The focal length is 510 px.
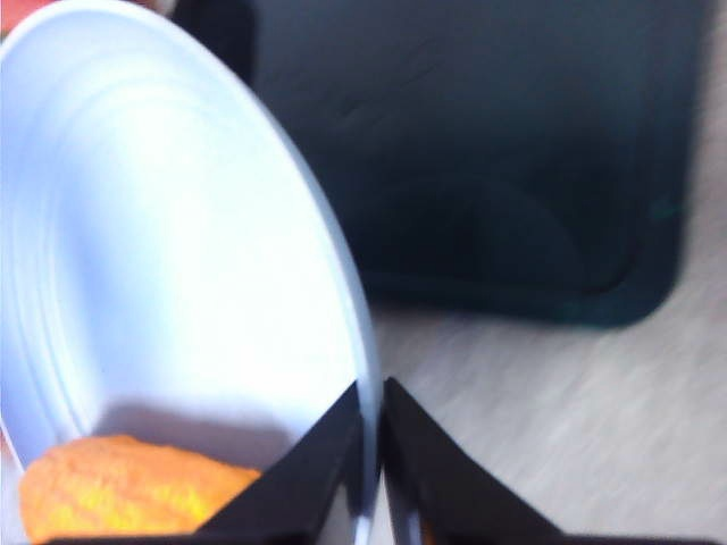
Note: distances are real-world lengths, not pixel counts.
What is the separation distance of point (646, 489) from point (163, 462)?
0.158 metres

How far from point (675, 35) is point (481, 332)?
11.9 cm

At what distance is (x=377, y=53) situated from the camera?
0.763ft

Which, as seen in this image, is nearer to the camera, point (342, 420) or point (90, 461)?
point (342, 420)

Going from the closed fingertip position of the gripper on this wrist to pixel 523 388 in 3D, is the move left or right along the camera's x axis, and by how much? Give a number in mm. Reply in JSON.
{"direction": "right", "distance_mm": 55}

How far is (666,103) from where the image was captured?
165 millimetres

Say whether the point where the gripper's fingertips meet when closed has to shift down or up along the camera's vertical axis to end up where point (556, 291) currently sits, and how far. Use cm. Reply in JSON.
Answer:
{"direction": "up", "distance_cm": 2.2}

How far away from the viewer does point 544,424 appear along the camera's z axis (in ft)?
0.608

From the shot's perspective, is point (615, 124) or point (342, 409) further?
point (615, 124)

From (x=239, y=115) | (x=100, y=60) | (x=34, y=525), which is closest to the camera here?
(x=239, y=115)

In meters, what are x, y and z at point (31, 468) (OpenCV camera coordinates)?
(-0.131, 0.076, 0.196)

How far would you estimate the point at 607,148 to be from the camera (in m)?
0.176

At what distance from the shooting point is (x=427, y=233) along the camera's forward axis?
0.214m

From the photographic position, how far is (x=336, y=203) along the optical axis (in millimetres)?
242

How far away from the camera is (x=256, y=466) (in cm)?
16.5

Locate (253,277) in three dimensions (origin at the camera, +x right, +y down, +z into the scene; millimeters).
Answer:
(-37, 2, 160)

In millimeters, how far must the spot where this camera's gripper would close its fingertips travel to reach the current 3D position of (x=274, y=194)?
63

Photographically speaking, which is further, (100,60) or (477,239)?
(477,239)

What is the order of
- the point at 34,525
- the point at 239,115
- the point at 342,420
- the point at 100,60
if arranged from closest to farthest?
the point at 342,420
the point at 239,115
the point at 100,60
the point at 34,525

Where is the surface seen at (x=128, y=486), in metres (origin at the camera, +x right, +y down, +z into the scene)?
(-0.079, 0.070, 0.167)

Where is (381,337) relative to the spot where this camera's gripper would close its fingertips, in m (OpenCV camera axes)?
(0.003, 0.000, 0.103)

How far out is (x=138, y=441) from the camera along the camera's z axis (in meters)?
0.196

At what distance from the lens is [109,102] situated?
0.174m

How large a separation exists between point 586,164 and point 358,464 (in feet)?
0.440

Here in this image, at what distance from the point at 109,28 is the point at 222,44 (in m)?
0.151

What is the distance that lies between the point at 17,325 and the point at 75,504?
90 millimetres

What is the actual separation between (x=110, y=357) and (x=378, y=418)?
0.506 feet
